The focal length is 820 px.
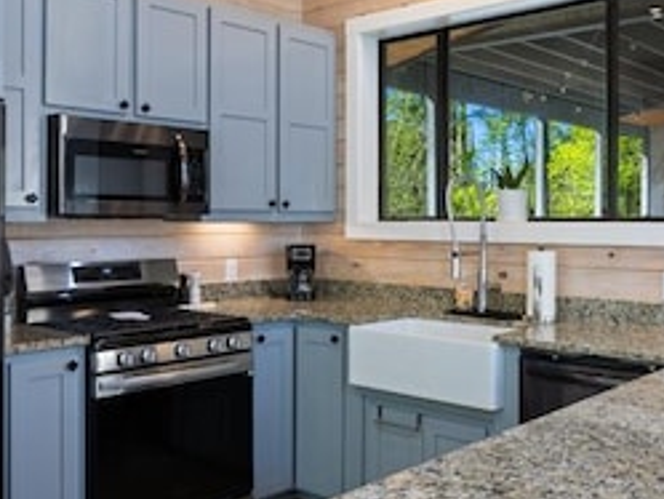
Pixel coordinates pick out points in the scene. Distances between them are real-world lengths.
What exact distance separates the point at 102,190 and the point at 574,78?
82.1 inches

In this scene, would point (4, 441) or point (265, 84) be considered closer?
point (4, 441)

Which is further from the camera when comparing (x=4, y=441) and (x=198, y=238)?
(x=198, y=238)

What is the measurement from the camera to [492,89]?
3923mm

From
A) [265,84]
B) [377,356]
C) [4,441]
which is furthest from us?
[265,84]

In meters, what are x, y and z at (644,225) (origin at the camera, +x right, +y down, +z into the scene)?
(1.22, -0.10, 3.12)

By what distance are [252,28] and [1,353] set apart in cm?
194

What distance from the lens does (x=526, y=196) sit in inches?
141

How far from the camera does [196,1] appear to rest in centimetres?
357

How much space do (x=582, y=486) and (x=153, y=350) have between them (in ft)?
6.89

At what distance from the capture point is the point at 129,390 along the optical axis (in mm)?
2973

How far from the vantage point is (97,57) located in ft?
10.7

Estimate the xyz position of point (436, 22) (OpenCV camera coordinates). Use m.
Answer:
(0.51, -1.09, 3.87)

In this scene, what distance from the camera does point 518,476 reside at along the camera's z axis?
1.26 m

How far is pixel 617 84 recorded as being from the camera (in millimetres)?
3404

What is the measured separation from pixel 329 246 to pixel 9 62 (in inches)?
73.6

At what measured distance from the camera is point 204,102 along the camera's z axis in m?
3.61

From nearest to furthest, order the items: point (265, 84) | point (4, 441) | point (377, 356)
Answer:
1. point (4, 441)
2. point (377, 356)
3. point (265, 84)

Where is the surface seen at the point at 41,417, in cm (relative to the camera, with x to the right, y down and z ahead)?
(-96, 55, 279)

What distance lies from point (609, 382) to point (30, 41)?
7.78 feet

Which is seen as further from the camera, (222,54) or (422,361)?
(222,54)

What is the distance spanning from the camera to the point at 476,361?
9.43ft

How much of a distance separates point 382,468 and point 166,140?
161cm
